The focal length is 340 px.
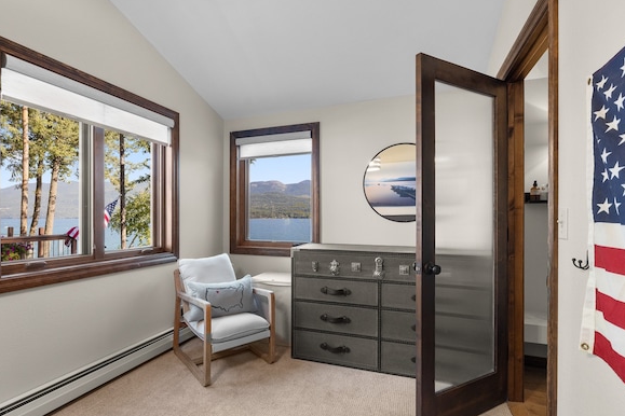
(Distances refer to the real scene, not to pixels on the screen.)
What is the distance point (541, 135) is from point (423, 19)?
52.6 inches

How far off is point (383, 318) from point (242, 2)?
253cm

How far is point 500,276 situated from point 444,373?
0.70m

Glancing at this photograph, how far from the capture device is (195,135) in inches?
134

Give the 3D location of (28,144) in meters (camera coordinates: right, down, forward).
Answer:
(-1.85, -0.41, 2.18)

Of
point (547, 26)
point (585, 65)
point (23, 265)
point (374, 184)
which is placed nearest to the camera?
point (585, 65)

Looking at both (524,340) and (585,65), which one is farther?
(524,340)

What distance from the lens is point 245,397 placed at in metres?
2.23

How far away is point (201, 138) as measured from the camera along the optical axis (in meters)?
3.49

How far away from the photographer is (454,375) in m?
2.01

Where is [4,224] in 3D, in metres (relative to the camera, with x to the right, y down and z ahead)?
(-1.89, 0.10, 2.05)

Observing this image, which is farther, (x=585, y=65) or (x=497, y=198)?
(x=497, y=198)

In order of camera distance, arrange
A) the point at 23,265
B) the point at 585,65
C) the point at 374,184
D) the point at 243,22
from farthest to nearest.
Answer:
the point at 374,184 > the point at 243,22 > the point at 23,265 > the point at 585,65

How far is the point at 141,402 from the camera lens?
215cm

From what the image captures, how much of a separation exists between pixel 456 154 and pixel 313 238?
1.76 metres

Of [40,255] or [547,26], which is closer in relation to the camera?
[547,26]

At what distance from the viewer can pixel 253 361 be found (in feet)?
9.08

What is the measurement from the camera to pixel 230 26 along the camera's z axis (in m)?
2.65

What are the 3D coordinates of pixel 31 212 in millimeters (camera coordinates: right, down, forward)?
(-1845, 32, 2200)

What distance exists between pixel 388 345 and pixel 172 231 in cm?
211

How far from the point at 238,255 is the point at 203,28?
2230 millimetres

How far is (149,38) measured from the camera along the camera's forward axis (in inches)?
110

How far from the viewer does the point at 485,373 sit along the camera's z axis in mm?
2149
